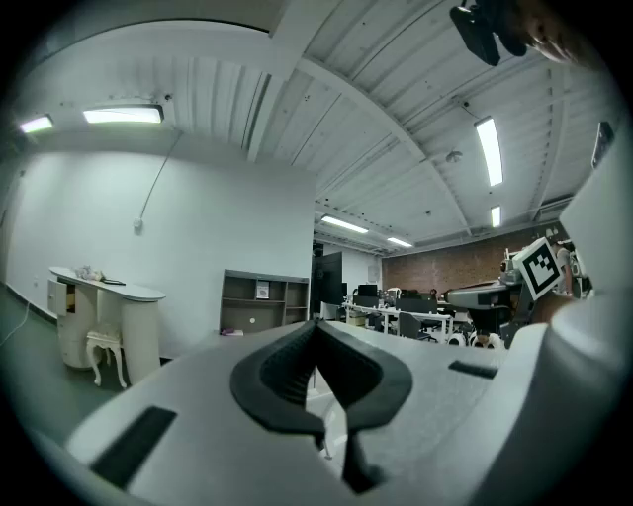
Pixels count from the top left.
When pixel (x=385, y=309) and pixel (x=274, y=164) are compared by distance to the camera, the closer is pixel (x=274, y=164).
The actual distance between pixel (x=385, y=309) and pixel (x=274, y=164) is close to 3.12 meters.
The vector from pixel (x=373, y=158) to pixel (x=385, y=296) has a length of 2.56 meters.
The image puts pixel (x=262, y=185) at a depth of 1.69 meters.
